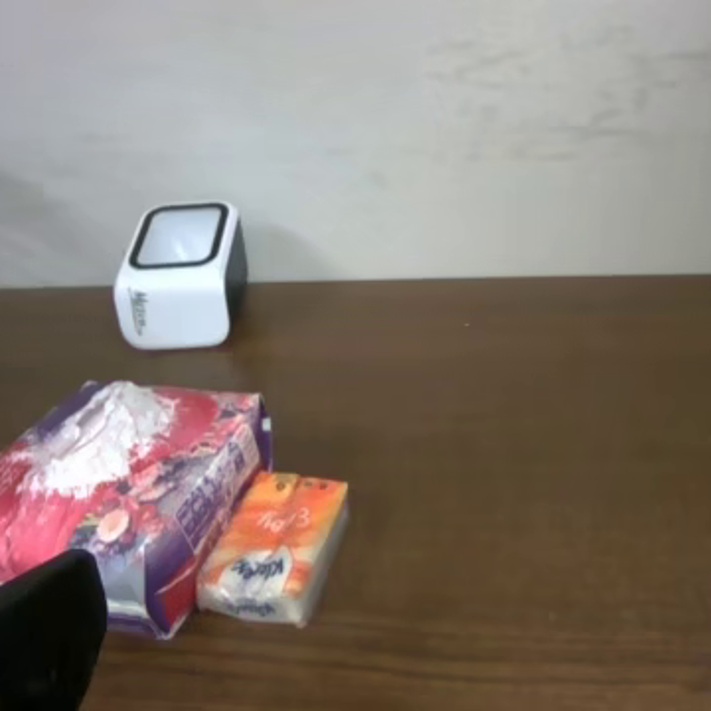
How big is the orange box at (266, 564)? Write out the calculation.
True size: about 7.4 cm
Edges: (247, 618), (299, 476)
Size in the image = sqrt((299 - 247)^2 + (618 - 476)^2) = 151 px
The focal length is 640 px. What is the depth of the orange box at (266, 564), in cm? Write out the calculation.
Distance = focal length * true size / size in the image = 640 * 7.4 / 151 = 31.4 cm
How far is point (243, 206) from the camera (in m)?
0.614
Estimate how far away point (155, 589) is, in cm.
26.6
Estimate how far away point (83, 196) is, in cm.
62.2
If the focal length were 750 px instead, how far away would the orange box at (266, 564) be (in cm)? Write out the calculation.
Distance = focal length * true size / size in the image = 750 * 7.4 / 151 = 36.8 cm
